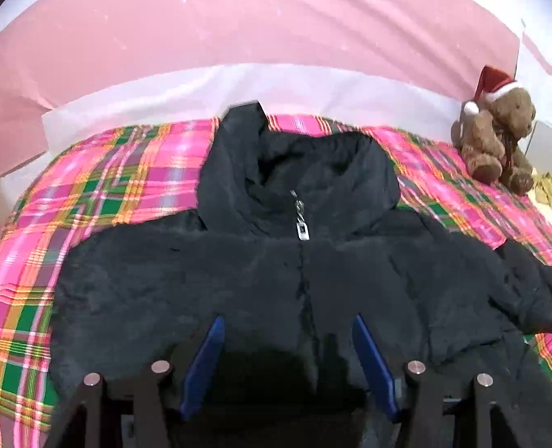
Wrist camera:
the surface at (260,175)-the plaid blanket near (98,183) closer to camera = surface at (260,175)
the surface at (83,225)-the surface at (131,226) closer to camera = surface at (131,226)
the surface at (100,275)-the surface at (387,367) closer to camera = surface at (387,367)
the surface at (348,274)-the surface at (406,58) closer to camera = surface at (348,274)
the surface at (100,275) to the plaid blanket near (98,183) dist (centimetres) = 29
